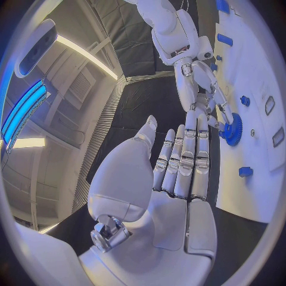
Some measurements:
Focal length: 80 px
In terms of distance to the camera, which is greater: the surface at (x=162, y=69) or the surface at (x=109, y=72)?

Ranking the surface at (x=162, y=69) and the surface at (x=109, y=72) by depth, the farther comes out as the surface at (x=109, y=72).

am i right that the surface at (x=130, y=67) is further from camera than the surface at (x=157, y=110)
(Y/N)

Y

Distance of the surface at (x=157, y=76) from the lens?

The surface at (x=157, y=76) appears at a camera distance of 43.6 inches.

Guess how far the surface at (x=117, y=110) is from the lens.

In this image, the depth of the surface at (x=117, y=110) is roughly 49.2 inches.

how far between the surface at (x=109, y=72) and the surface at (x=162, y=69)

In the real scene, the surface at (x=109, y=72) and the surface at (x=162, y=69) are separated by 46.5 inches, point to point.

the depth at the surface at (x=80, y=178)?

Seen from the camera, the surface at (x=80, y=178) lies at a depth of 47.1 inches.

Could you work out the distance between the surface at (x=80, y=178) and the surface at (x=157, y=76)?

The Euclidean distance from the surface at (x=80, y=178) to the surface at (x=157, y=76) measures 77.6 inches.

